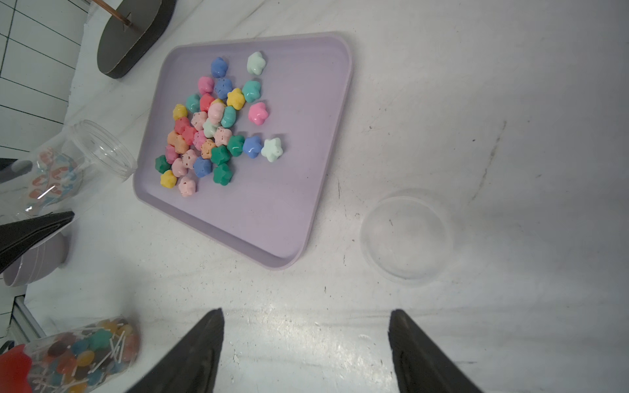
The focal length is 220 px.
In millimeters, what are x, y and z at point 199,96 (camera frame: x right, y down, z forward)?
(-149, -130, 307)

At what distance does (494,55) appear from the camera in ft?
0.54

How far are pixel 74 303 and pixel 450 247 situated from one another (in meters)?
0.61

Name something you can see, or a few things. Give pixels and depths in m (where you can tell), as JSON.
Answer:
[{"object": "bare bench", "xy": [477, 102], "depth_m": 0.166}, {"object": "clear lid", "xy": [405, 238]}]

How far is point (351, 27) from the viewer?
220mm

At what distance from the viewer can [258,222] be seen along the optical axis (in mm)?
240

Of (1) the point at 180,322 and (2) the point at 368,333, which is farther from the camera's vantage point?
(1) the point at 180,322

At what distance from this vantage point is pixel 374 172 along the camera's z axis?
194 millimetres

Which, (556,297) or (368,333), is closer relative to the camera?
(556,297)

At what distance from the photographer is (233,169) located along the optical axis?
0.870 feet

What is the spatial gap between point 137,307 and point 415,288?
0.38 metres

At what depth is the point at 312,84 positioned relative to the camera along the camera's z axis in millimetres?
230

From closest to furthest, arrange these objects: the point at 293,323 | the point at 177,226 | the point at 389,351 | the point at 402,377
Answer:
the point at 402,377
the point at 389,351
the point at 293,323
the point at 177,226

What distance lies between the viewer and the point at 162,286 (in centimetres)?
30.3

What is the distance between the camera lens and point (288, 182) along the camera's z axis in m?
0.23

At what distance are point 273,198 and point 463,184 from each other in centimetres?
16.9

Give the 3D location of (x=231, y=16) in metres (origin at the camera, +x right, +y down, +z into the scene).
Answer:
(-0.103, -0.232, 0.304)

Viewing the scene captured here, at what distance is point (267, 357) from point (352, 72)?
27.4cm
